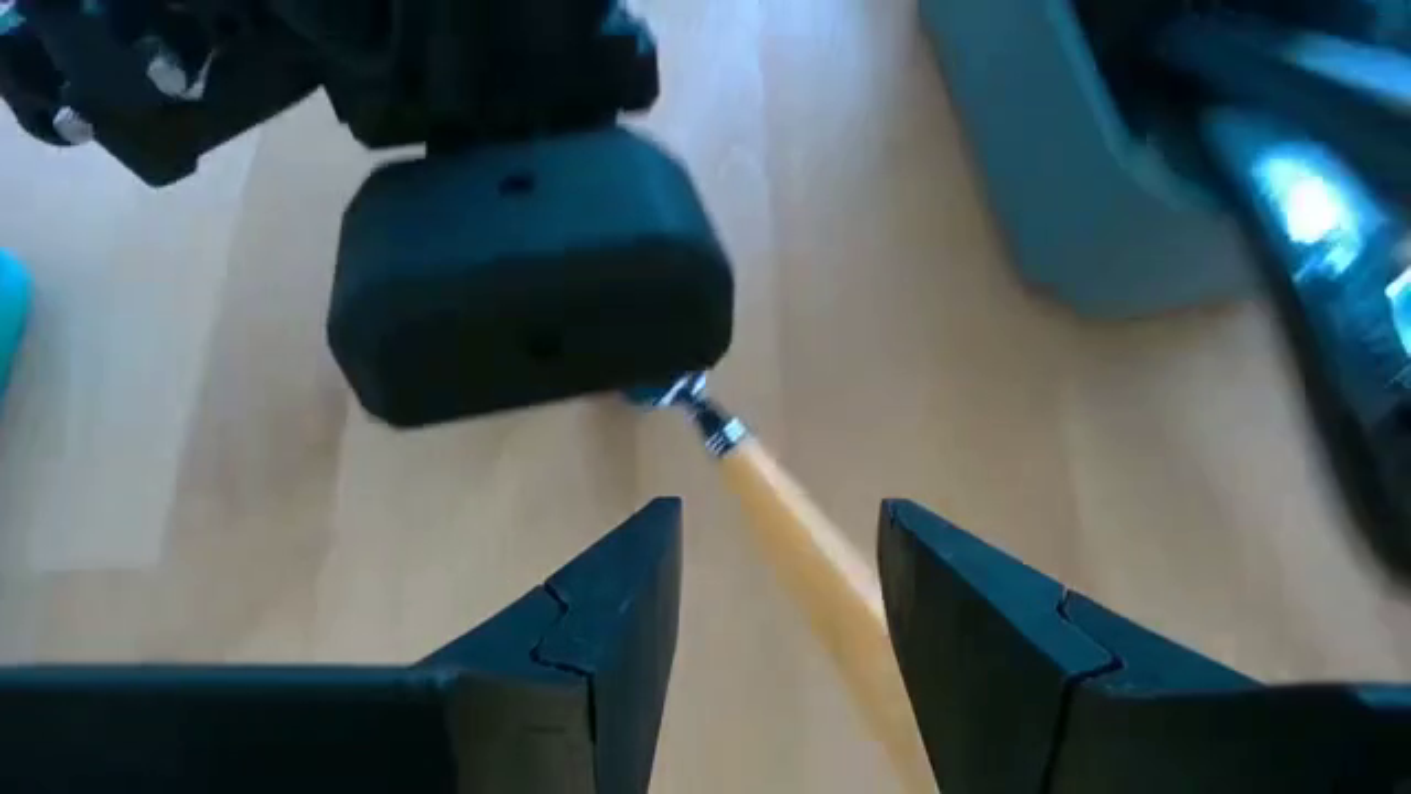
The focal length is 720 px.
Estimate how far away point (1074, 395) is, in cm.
24.1
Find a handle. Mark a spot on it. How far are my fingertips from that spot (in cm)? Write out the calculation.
Where the fingertips would meet: at (778, 529), depth ≈ 11.0 cm
Handle: at (794, 541), depth ≈ 21.8 cm
Ahead = object depth - fingertip depth = 21.8 - 11.0 = 10.8 cm
Right of the fingertips ≈ 1.5 cm
Down from the fingertips ≈ 2.3 cm
Total distance = sqrt(ahead^2 + right^2 + down^2) = sqrt(10.8^2 + 1.5^2 + 2.3^2) = 11.1 cm
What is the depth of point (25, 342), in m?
0.229
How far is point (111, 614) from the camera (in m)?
0.203
